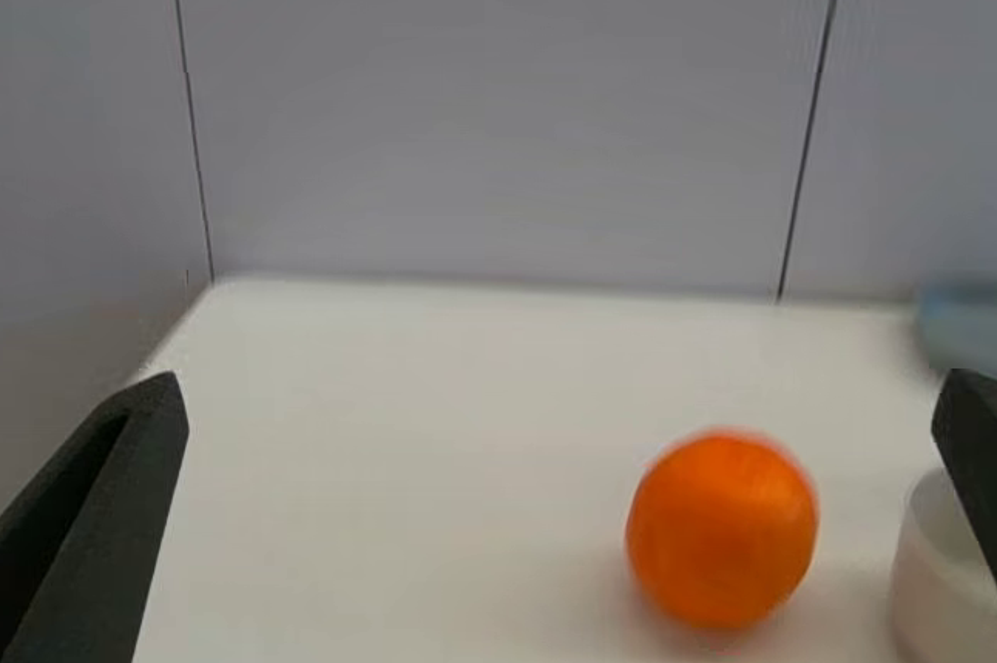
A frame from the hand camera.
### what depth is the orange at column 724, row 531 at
Approximately 37.0 cm.

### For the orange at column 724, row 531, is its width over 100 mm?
No.

